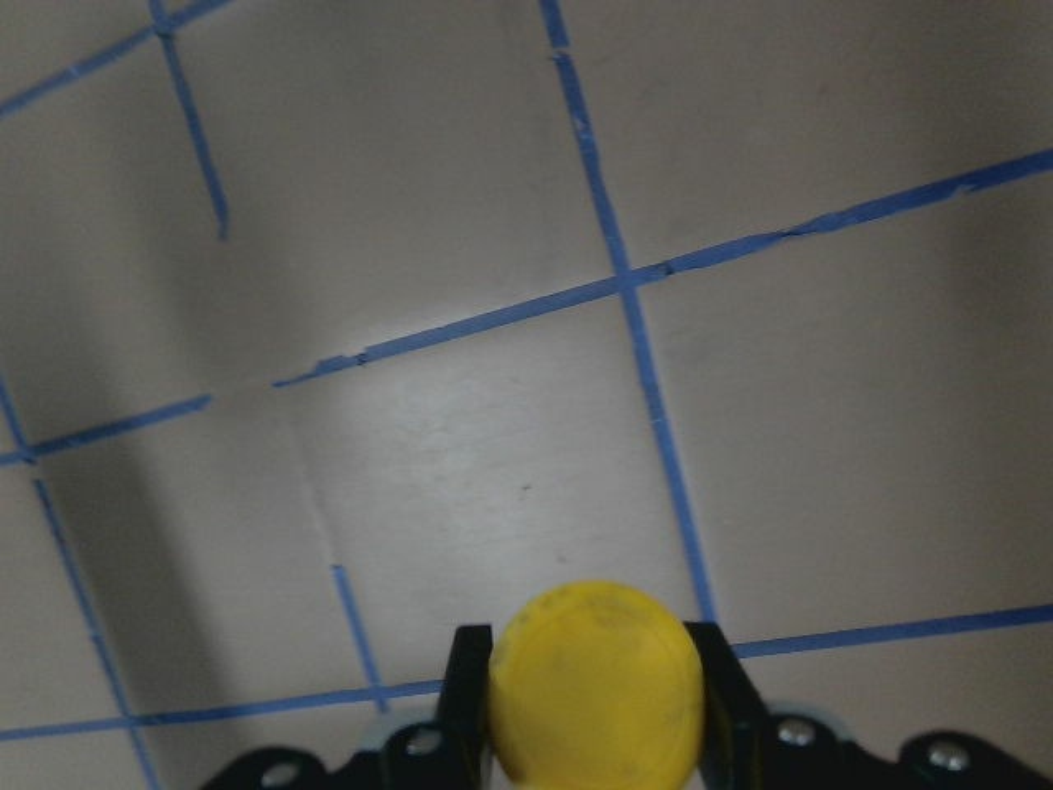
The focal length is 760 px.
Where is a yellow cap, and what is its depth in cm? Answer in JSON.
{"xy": [598, 708], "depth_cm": 13.1}
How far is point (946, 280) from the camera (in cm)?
39.6
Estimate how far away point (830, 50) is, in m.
0.387
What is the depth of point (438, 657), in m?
0.533
